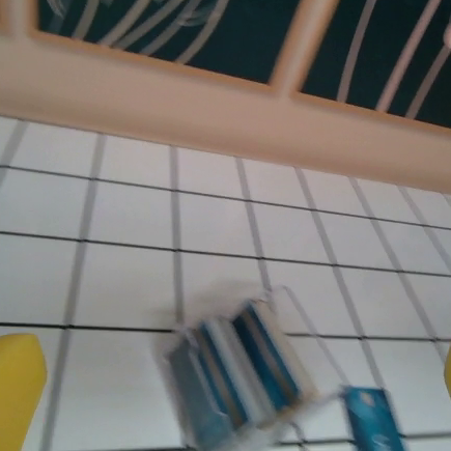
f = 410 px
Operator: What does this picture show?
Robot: A blurry view of a white tiled surface with a blue, white and tan striped item in what looks like clear plastic, a small teal item beside it, and yellow gripper fingertips at the edges.
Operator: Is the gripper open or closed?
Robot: The gripper is open.
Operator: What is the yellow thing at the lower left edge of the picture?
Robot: A gripper fingertip
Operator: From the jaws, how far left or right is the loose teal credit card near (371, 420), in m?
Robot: right: 0.119 metres
